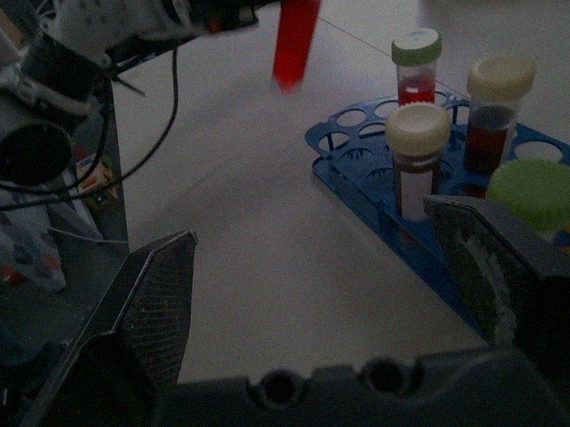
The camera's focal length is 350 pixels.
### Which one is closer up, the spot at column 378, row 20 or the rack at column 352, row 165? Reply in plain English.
The spot at column 378, row 20 and the rack at column 352, row 165 differ in depth, and the closer of them is the rack at column 352, row 165.

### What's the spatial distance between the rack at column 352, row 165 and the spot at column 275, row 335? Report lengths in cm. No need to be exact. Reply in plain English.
From the rack at column 352, row 165 to the spot at column 275, row 335 it is 15 centimeters.

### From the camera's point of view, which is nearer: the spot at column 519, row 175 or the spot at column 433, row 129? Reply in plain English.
From the camera's viewpoint, the closer of the spot at column 519, row 175 and the spot at column 433, row 129 is the spot at column 519, row 175.

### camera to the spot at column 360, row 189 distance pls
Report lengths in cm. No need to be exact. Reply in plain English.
The spot at column 360, row 189 has a depth from the camera of 27 centimeters.

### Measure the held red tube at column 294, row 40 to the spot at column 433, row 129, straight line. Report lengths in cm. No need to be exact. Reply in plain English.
The spot at column 433, row 129 lies at a distance from the held red tube at column 294, row 40 of about 9 centimeters.

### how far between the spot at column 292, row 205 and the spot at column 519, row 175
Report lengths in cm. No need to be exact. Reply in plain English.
The segment joining the spot at column 292, row 205 and the spot at column 519, row 175 has a length of 20 centimeters.

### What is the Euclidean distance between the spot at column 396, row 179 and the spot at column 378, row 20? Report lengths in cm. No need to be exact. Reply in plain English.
distance from the spot at column 396, row 179 to the spot at column 378, row 20 is roughly 47 centimeters

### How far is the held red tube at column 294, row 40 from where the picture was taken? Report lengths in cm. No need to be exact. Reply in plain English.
Along the camera's viewing axis, the held red tube at column 294, row 40 is 18 centimeters out.

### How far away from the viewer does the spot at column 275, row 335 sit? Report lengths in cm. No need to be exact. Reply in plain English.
The distance from the camera to the spot at column 275, row 335 comes out to 26 centimeters.

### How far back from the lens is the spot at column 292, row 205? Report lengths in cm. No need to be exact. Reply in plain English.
The depth of the spot at column 292, row 205 is 34 centimeters.

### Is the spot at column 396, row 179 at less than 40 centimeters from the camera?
yes

